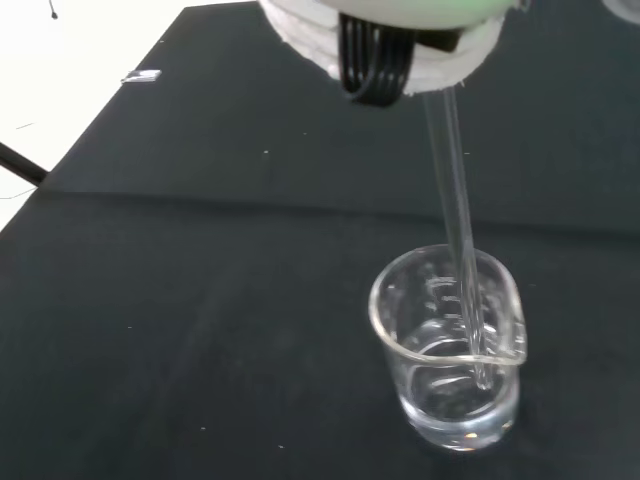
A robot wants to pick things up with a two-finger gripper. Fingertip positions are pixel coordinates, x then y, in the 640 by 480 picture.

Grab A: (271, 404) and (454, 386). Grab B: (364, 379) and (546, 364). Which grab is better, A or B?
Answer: B

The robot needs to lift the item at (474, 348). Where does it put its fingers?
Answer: [[357, 342], [539, 321]]

